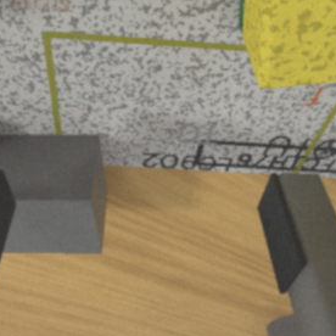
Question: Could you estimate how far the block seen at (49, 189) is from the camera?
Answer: Approximately 13.4 cm.

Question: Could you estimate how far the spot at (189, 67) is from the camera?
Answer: Approximately 12.6 cm.

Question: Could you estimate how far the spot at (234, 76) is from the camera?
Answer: Approximately 13.0 cm.

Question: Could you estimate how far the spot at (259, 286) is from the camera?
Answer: Approximately 29.4 cm.

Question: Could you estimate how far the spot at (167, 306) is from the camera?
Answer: Approximately 32.6 cm.

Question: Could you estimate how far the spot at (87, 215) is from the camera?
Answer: Approximately 14.1 cm.

